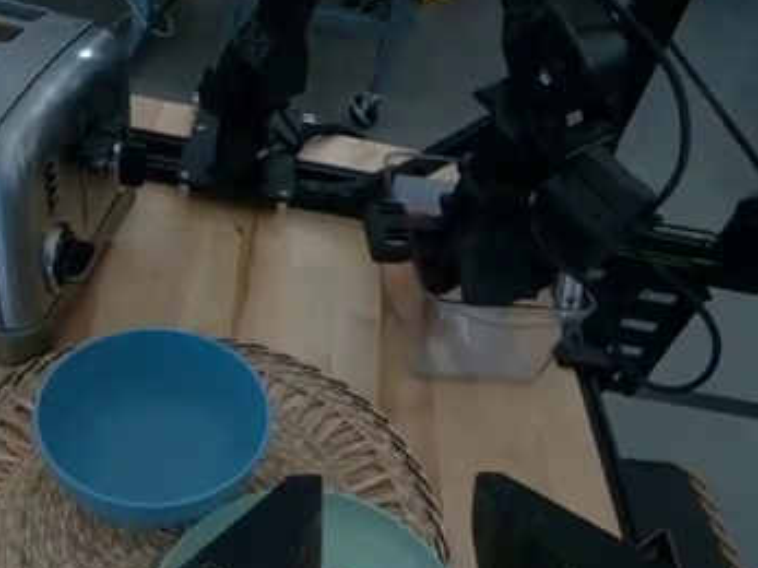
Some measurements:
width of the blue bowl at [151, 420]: 14.6 centimetres
